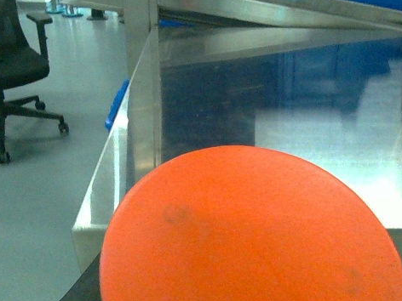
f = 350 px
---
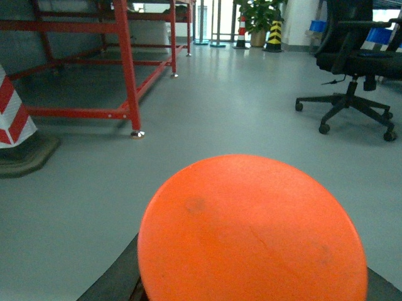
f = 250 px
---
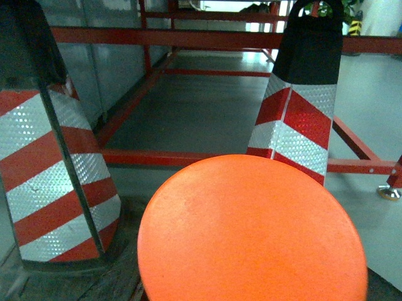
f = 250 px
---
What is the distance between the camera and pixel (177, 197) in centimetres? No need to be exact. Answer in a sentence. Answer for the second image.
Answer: It's roughly 7 cm from the lens.
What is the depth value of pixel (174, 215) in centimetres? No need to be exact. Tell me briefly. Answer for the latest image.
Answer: Around 6 cm.
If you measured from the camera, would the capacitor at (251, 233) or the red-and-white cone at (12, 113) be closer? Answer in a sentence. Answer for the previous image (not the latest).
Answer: The capacitor is closer to the camera.
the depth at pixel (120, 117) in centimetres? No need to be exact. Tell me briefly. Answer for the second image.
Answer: Looks like 135 cm.
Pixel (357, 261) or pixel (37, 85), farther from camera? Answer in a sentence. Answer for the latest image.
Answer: Pixel (37, 85) lies farther out.
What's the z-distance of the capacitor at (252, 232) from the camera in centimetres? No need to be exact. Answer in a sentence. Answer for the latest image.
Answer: It's roughly 6 cm from the lens.
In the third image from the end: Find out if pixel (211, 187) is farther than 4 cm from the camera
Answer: Yes
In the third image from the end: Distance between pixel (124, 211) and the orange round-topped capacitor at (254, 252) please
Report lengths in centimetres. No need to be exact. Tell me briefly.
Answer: Approximately 3 cm.
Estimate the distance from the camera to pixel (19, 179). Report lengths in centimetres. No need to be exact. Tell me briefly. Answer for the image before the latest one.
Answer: About 105 cm.
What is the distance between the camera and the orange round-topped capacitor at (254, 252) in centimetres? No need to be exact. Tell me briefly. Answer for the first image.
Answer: 6 cm, roughly.
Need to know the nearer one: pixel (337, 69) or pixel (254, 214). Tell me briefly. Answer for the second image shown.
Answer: Going with pixel (254, 214).
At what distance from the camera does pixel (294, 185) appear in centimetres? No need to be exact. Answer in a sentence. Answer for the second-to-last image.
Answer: Pixel (294, 185) sits about 7 cm away.
